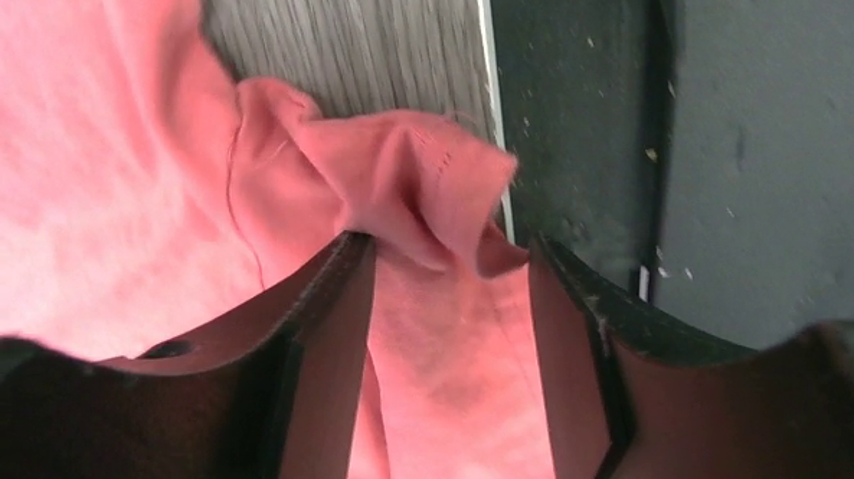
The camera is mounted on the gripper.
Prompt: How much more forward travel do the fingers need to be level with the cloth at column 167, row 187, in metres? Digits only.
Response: 0.019

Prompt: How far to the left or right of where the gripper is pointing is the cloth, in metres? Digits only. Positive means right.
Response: -0.080

